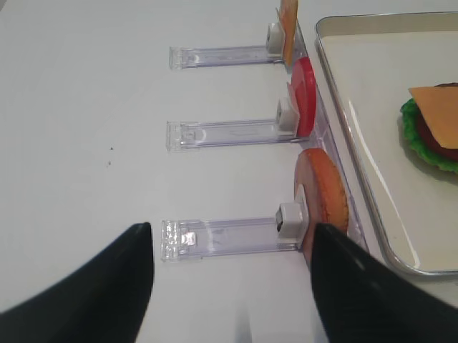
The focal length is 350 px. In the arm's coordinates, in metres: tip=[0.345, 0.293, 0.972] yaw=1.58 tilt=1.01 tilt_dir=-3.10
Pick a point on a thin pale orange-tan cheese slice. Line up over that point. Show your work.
Thin pale orange-tan cheese slice: pixel (436, 101)
Going straight down, the gripper lands at: (242, 338)
Offset right in the picture ≈ 0.206 m
Offset up in the picture ≈ 0.208 m
Picture right, in the arm's axes = (cos(yaw), sin(yaw)) = (cos(1.58), sin(1.58)) = (-0.009, 1.000)
Picture up, in the arm's axes = (-sin(yaw), cos(yaw)) = (-1.000, -0.009)
Move = offset right × picture right + offset up × picture up = 0.206 × (-0.009, 1.000) + 0.208 × (-1.000, -0.009) = (-0.210, 0.204) m
Goal = tip + move = (0.345, 0.293) + (-0.210, 0.204) = (0.135, 0.497) m
Length of the move = √((-0.210)² + 0.204²) = 0.293 m
Lined up before the move (within 0.02 m)? 0.293 ≥ 0.02, so no
